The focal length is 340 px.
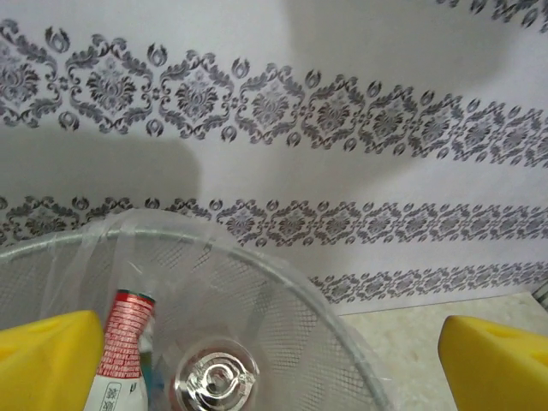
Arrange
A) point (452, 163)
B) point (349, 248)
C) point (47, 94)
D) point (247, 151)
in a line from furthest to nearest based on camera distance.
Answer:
point (349, 248)
point (452, 163)
point (247, 151)
point (47, 94)

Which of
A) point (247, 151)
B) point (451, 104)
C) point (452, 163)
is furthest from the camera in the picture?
point (452, 163)

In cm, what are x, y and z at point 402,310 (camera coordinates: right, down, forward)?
(23.6, 18.0, 59.2)

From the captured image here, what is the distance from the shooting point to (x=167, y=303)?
0.804 ft

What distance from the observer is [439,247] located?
1.634ft

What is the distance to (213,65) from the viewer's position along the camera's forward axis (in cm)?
24.4

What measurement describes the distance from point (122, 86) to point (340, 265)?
1.127 ft

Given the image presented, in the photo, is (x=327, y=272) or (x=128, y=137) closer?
(x=128, y=137)

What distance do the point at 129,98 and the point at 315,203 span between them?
0.690ft

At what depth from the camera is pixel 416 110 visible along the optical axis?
318 millimetres

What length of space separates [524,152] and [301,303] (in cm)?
36.7

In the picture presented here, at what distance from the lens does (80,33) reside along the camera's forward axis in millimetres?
210

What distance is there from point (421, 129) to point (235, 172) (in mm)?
192

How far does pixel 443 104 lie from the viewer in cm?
32.2

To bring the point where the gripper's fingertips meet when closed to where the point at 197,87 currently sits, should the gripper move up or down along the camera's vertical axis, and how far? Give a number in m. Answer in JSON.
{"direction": "up", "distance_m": 0.125}

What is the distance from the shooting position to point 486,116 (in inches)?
13.62

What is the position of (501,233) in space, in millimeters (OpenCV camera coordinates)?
(362, 39, 517)

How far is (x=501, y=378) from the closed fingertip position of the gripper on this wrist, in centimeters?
5.4

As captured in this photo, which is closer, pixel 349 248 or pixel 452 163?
pixel 452 163

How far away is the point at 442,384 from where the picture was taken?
0.499m

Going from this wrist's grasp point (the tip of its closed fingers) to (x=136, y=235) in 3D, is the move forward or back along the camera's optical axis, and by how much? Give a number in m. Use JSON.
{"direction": "forward", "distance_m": 0.122}

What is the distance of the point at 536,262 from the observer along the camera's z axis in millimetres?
620

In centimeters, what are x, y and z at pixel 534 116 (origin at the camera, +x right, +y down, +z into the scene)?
(29.2, -10.0, 36.5)

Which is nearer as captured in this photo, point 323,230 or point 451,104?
point 451,104

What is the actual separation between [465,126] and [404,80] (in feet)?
0.346

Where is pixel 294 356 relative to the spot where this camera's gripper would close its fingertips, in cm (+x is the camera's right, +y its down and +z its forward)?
(1.6, 6.3, 12.6)

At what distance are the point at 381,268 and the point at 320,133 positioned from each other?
0.270m
